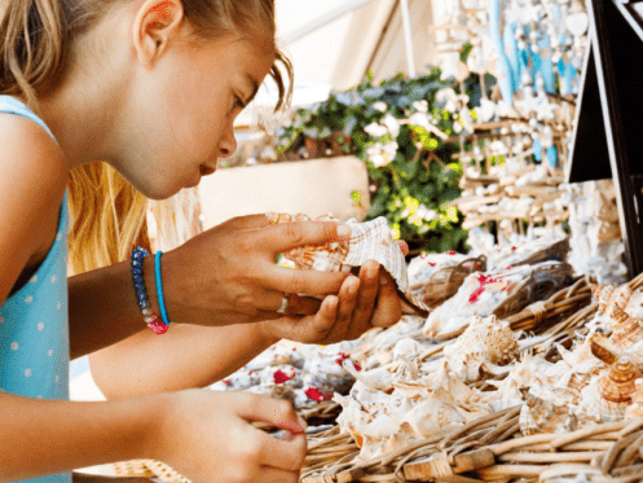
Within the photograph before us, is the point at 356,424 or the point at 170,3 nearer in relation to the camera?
the point at 170,3

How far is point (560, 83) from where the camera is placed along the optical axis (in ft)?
12.1

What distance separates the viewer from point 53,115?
44.2 inches

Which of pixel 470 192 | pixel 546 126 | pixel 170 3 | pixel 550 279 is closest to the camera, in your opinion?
pixel 170 3

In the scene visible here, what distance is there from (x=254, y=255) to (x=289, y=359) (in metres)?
0.97

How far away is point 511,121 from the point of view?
400 centimetres

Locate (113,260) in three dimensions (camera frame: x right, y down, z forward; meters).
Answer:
(-0.29, 0.03, 1.58)

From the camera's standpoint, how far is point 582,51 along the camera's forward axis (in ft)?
11.3

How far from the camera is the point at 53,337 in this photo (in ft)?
3.40

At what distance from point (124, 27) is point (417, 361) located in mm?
795

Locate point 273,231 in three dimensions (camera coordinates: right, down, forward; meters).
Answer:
(-0.05, -0.01, 1.27)

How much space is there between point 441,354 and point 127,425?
38.4 inches

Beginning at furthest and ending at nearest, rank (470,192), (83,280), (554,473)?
1. (470,192)
2. (83,280)
3. (554,473)

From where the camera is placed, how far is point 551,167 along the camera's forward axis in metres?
3.67

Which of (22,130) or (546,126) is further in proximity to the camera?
(546,126)

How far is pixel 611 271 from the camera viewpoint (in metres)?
2.58

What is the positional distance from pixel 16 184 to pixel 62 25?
0.27 metres

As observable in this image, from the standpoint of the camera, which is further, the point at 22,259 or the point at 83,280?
the point at 83,280

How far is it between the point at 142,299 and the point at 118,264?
0.06 m

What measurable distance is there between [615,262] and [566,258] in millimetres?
171

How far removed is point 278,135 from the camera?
6.55 m

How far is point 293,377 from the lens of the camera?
2.06 meters

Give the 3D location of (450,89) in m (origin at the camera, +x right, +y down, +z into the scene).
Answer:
(0.70, -0.82, 5.98)
